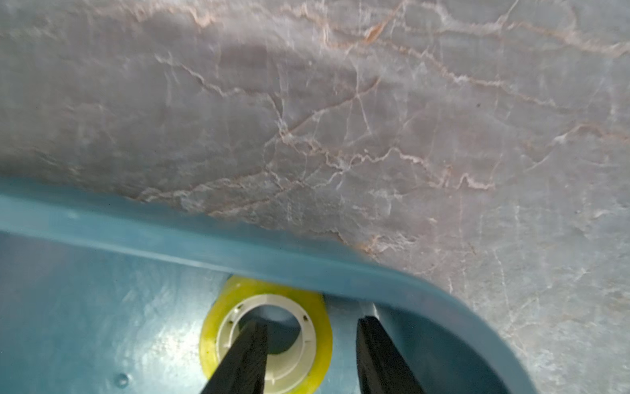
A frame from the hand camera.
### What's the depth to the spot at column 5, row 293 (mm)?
106 millimetres

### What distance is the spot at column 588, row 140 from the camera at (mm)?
122 millimetres

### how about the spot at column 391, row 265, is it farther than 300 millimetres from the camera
no

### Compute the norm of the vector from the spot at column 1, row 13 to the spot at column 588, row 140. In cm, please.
24.9 centimetres

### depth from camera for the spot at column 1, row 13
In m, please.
0.100 metres

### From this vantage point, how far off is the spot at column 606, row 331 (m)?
0.132 metres

